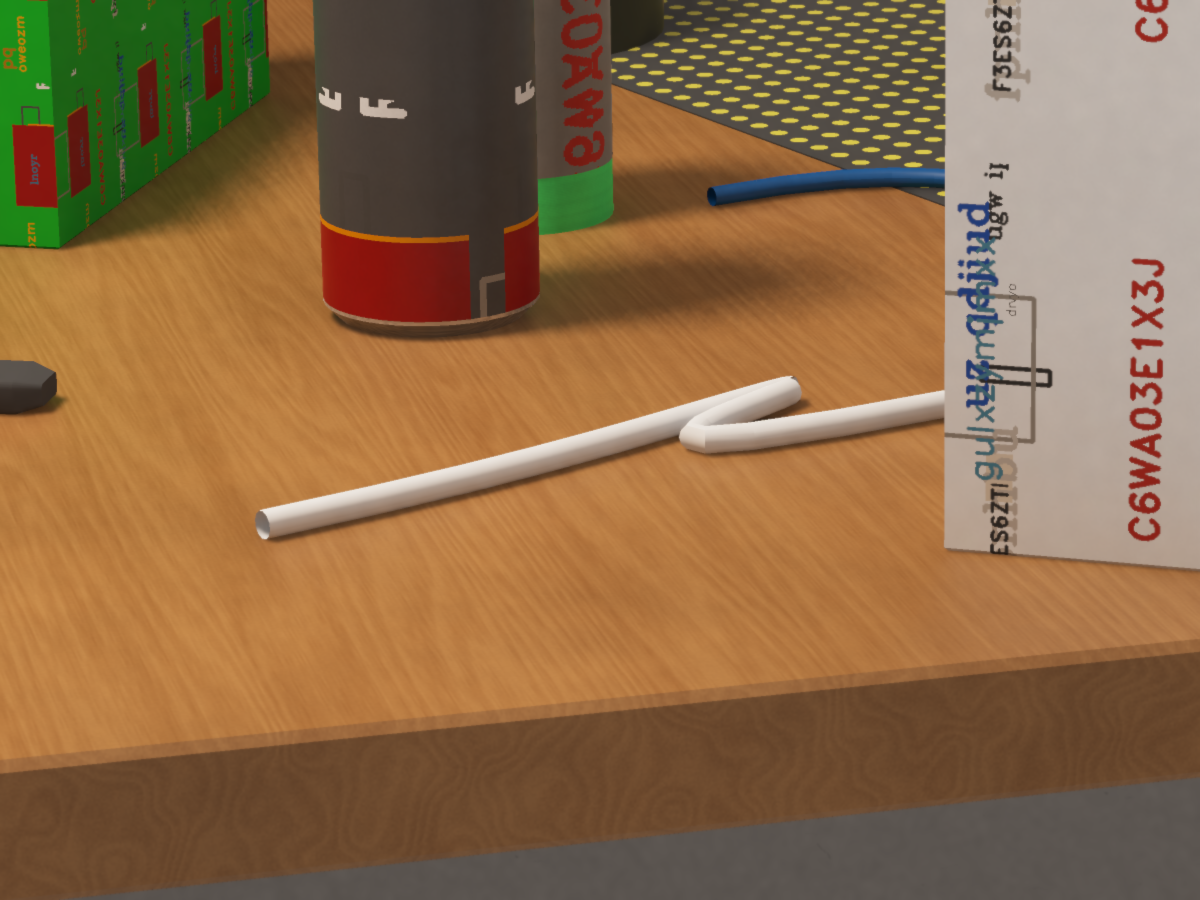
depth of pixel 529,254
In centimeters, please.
126 centimetres
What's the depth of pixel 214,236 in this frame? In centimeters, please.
134 centimetres
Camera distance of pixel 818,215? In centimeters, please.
135 centimetres
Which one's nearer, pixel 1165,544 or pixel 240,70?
pixel 1165,544
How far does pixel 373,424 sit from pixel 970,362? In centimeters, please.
17 centimetres
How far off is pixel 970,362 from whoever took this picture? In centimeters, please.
107 centimetres
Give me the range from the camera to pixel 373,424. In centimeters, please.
118 centimetres
